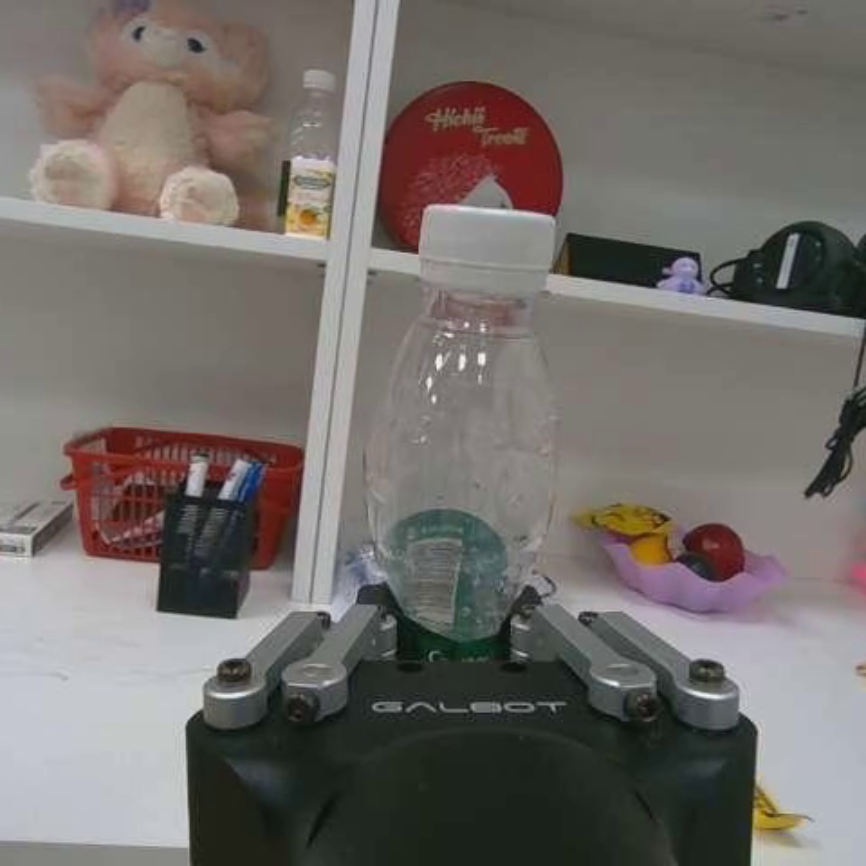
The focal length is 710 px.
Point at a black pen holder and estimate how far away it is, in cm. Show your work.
Location: (208, 533)
Opposite edges: (201, 614), (213, 492)
Size in pixels = √((213 - 201)² + (614 - 492)²) = 123 px
Physical size ≈ 11.0 cm
Depth = focal length × physical size / size in pixels = 710 × 11.0 / 123 = 63.5 cm
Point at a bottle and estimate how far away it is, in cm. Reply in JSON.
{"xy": [313, 161], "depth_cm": 67.0}
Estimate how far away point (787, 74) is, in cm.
88.6
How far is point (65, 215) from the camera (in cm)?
61.3
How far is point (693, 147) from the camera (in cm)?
89.2
